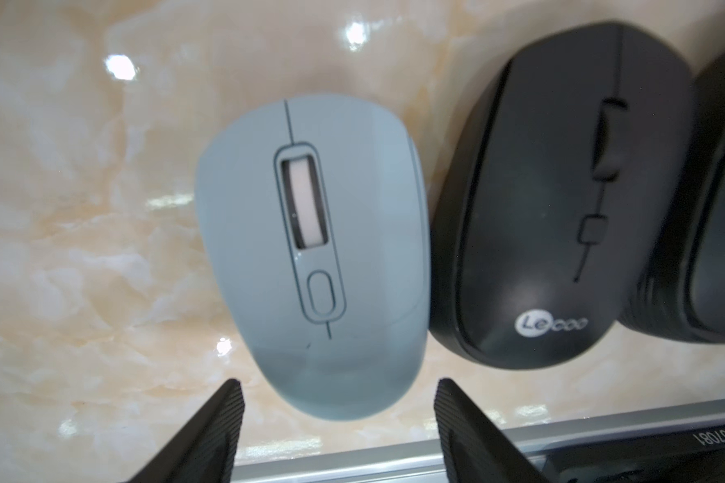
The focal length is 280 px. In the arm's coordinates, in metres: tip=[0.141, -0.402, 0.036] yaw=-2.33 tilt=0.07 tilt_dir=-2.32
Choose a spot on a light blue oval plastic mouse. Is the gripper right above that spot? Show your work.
Light blue oval plastic mouse: pixel (310, 197)
Spot straight below the gripper: (341, 396)
Gap right in the image ≈ -0.007 m
Gap up in the image ≈ 0.068 m
Image right, in the arm's axes = (cos(yaw), sin(yaw)) = (cos(-2.33), sin(-2.33)) = (-0.688, -0.725)
Image up, in the arm's axes = (-sin(yaw), cos(yaw)) = (0.725, -0.688)
Move = gap right * image right + gap up * image up = -0.007 * (-0.688, -0.725) + 0.068 * (0.725, -0.688) = (0.054, -0.042) m
New position = tip + move = (0.141, -0.402) + (0.054, -0.042) = (0.195, -0.444) m
Length of the move = sqrt(0.054^2 + (-0.042)^2) = 0.068 m
Lined up (within 0.02 m)? 0.068 >= 0.02, so no
